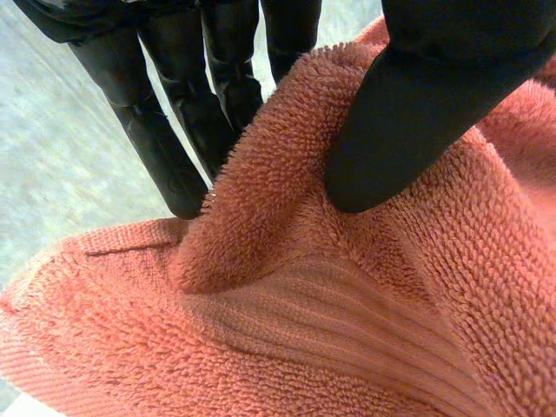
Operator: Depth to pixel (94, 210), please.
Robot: 55.1 cm.
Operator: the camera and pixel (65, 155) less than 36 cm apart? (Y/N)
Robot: N.
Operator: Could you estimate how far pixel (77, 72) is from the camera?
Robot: Approximately 52.0 cm.
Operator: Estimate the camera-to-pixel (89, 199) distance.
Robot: It's about 54.5 cm away.
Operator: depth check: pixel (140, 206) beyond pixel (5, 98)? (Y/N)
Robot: Y.
